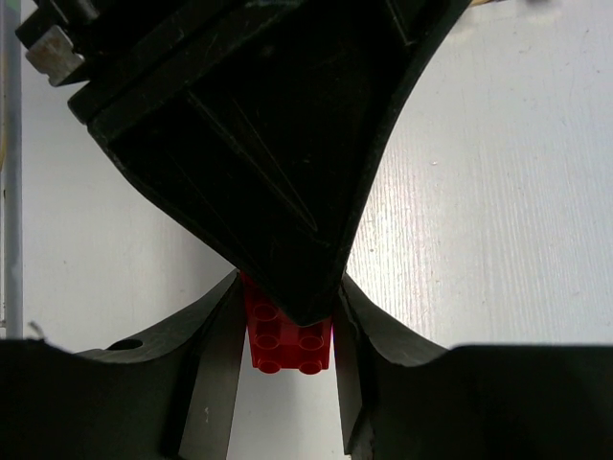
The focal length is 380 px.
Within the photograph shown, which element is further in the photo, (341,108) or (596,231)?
(596,231)

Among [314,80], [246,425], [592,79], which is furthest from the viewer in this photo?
[592,79]

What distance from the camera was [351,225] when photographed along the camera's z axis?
10.1 cm

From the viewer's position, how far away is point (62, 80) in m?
0.066

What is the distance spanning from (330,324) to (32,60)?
0.114 metres

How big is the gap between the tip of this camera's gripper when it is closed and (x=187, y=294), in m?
0.186

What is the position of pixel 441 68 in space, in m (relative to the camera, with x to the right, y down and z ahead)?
(0.116, -0.144, 0.322)

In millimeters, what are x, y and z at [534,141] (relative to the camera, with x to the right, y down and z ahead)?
(193, -80, 314)

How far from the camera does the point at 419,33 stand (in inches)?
2.76

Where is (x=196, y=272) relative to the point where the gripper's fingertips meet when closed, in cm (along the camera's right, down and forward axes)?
(-8.4, 1.4, 16.0)

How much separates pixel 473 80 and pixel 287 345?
0.289 metres

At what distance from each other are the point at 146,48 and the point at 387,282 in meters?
0.267

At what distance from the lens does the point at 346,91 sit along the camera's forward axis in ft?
0.272

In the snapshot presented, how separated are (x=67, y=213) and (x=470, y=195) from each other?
34.0cm

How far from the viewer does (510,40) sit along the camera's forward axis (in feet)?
1.060

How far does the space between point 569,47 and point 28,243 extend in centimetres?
49.4

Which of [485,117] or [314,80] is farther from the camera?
[485,117]

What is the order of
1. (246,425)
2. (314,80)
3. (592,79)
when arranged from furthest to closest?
(592,79), (246,425), (314,80)

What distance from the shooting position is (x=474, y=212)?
1.017 feet

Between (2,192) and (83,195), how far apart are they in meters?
0.074

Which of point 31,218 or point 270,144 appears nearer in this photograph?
point 270,144

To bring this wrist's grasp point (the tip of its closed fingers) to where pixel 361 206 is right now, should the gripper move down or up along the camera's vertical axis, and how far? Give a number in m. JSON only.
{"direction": "up", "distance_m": 0.024}

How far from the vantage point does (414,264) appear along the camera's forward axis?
30.7cm

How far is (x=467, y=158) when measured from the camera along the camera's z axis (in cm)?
31.4

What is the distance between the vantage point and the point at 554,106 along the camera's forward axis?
12.47 inches

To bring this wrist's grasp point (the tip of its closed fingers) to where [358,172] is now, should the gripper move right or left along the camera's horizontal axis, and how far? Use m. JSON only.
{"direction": "right", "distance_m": 0.019}

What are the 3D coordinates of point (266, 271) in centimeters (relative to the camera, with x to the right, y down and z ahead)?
(-1.2, 1.0, 10.9)
